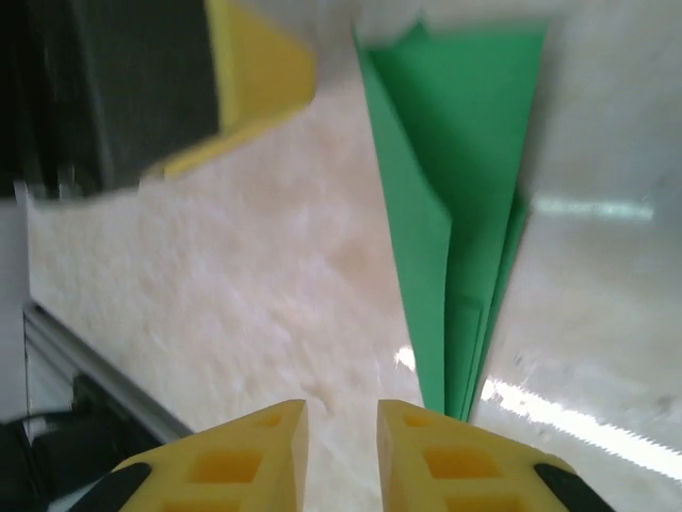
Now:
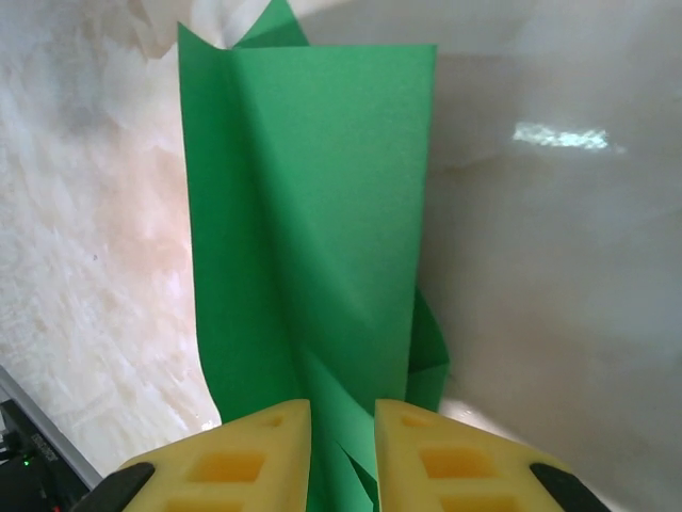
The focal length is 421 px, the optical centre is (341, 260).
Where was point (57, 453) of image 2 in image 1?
[129, 411]
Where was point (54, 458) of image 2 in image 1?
[127, 415]
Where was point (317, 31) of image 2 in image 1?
[444, 38]
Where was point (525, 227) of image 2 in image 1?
[567, 132]
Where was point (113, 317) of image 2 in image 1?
[234, 258]
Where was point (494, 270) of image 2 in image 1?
[549, 160]
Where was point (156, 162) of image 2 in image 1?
[305, 129]
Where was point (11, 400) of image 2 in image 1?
[87, 368]
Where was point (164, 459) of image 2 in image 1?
on the gripper
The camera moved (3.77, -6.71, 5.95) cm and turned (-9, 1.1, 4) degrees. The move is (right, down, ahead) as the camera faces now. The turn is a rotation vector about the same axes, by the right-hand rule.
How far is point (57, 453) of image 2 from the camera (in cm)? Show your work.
Same point in image 1: (129, 411)
Lens distortion: small
Corrected for the turn = (129, 411) rotated by (9, -1.1, -4) degrees = (137, 355)
Parallax in y = 355 - 453 = -98 px
Pixels from centre = 355 - 260 = 95 px
Depth = (focal length * move down - pixels from centre * move ahead) / parallax = (421 * (-6.71) - 95 * 5.95) / (-98) = (-2824.91 - 565.25) / (-98) = -3390.16 / (-98) = 34.6 cm
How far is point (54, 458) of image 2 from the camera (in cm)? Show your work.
Same point in image 1: (127, 415)
Lens distortion: small
Corrected for the turn = (127, 415) rotated by (9, -1.1, -4) degrees = (136, 359)
Parallax in y = 359 - 458 = -99 px
Pixels from centre = 359 - 260 = 99 px
Depth = (focal length * move down - pixels from centre * move ahead) / parallax = (421 * (-6.71) - 99 * 5.95) / (-99) = (-2824.91 - 589.05) / (-99) = -3413.96 / (-99) = 34.5 cm
